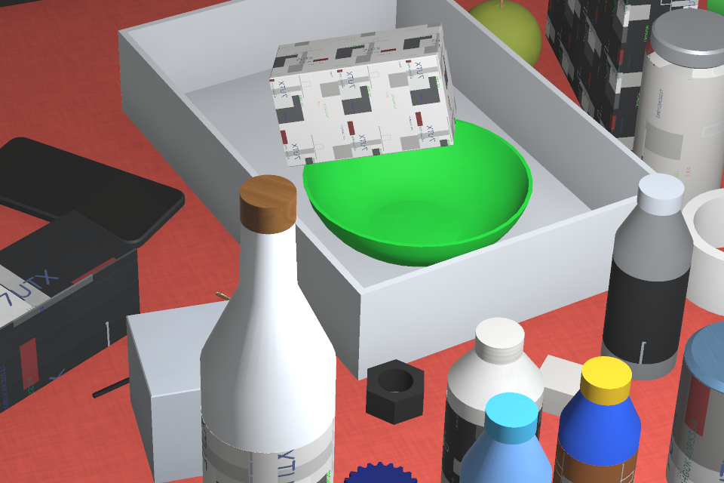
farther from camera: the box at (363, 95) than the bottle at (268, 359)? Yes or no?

Yes.

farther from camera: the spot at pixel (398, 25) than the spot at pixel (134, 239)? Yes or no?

Yes.

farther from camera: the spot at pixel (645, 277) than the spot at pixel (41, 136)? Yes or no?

No.

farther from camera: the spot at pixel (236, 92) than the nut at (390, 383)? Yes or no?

Yes.

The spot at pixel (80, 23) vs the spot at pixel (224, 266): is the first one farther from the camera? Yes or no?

Yes.

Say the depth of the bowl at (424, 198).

Approximately 1.61 metres.

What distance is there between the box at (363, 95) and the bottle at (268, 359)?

Approximately 0.42 metres.

